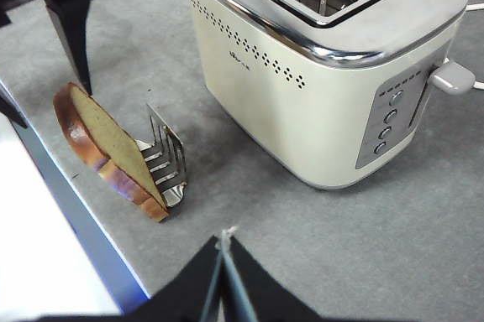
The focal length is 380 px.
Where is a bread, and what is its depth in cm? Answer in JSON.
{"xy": [107, 150], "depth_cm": 31.3}
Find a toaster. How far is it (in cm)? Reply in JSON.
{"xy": [322, 71], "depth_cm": 27.1}
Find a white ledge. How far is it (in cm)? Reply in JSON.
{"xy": [11, 223], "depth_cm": 41.9}
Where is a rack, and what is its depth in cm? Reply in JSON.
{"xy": [166, 159], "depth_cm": 44.4}
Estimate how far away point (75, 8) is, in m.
0.276
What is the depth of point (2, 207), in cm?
43.2
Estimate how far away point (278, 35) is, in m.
0.286
